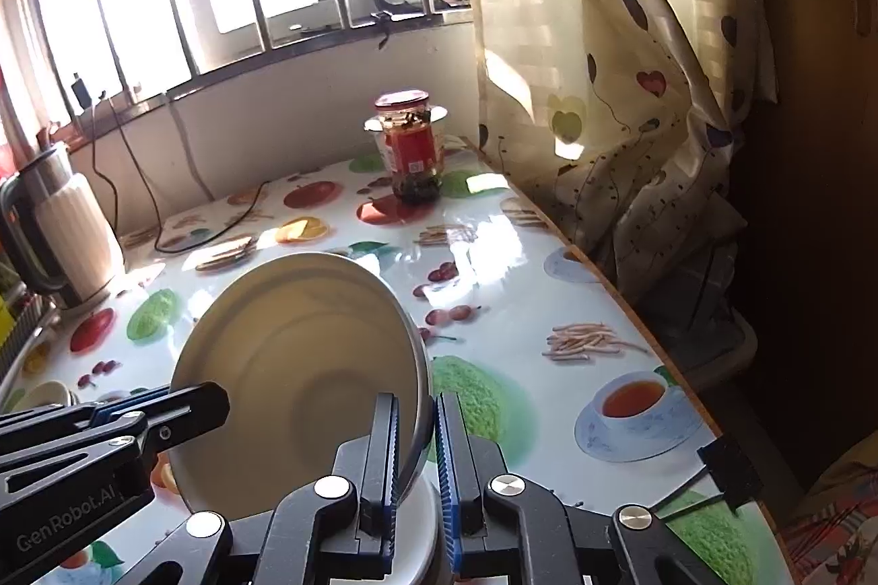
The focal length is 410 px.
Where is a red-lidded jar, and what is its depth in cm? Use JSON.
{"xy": [401, 111], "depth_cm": 43.7}
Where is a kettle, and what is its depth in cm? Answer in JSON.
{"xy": [72, 263], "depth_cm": 43.8}
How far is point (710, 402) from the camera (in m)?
0.803
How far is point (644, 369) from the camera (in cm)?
26.6
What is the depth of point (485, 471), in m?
0.083
